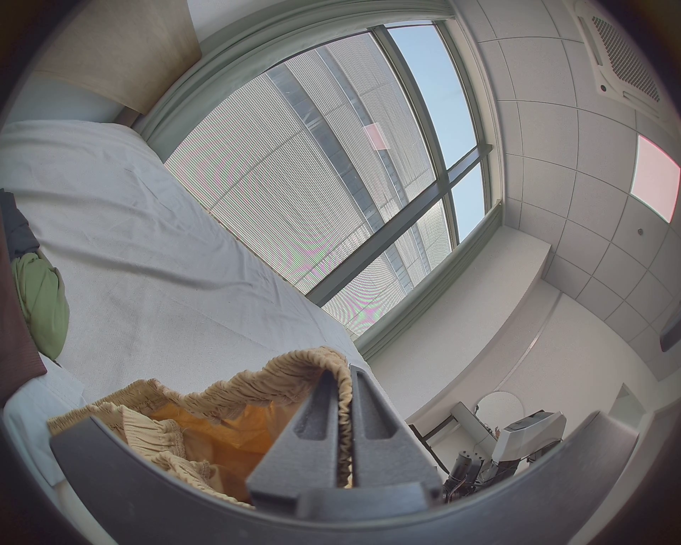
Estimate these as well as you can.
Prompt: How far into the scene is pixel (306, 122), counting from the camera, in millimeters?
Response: 898 millimeters.

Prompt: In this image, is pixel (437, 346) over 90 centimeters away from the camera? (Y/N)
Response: Y.

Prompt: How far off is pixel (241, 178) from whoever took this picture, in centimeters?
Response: 89.6 centimeters.

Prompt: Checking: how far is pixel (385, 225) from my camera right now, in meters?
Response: 1.525 meters.

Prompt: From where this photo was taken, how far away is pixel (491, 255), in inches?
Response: 77.0 inches.

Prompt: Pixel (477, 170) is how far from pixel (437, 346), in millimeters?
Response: 2103 millimeters.

